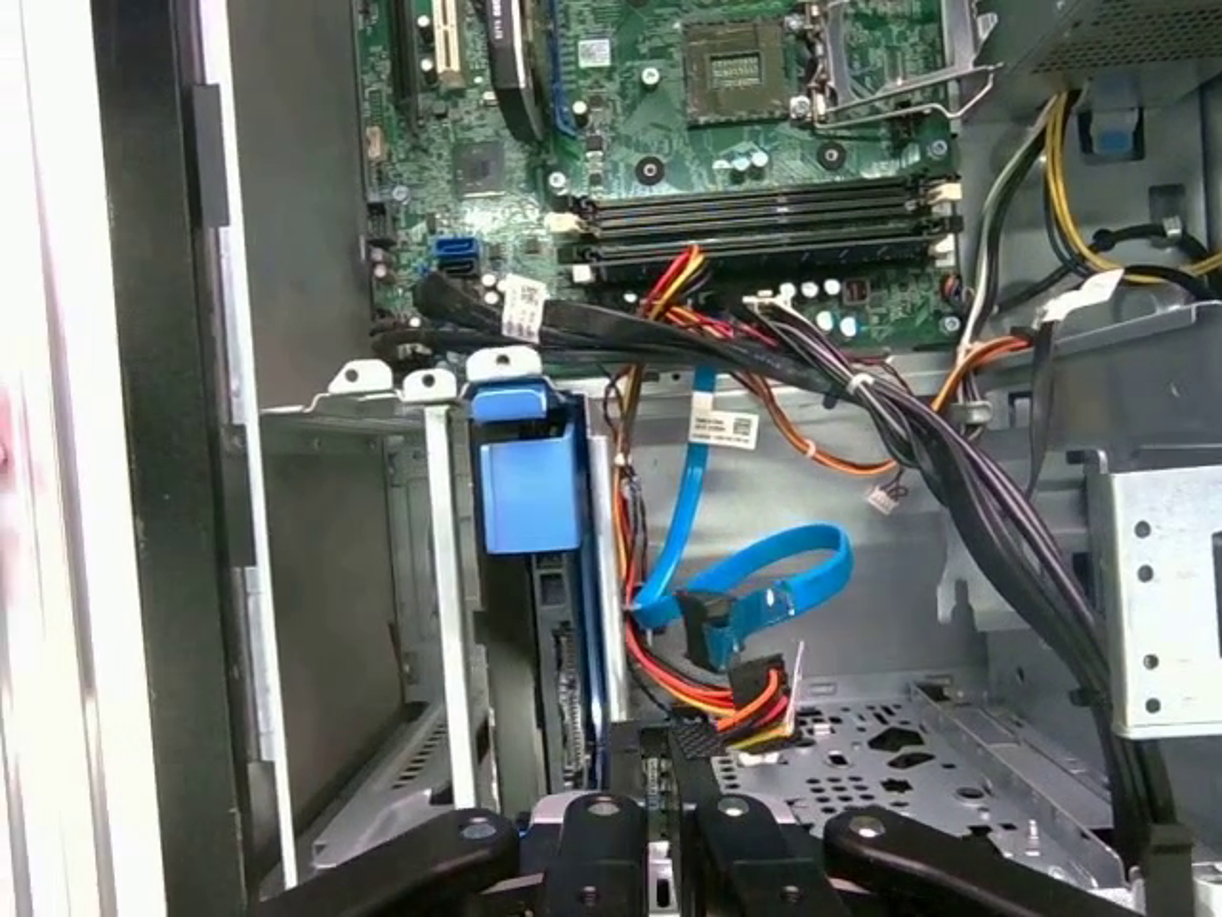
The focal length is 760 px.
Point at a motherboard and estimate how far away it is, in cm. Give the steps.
Position in the image: (558, 144)
Edge pixels: (367, 174), (955, 174)
Span in the image = 955 − 367 = 588 px
Real span ≈ 24.1 cm
Distance from the camera = focal length × real span ÷ span in the image = 760 × 24.1 ÷ 588 = 31.1 cm
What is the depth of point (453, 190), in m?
0.32
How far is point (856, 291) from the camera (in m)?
0.30
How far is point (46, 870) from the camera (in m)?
0.35
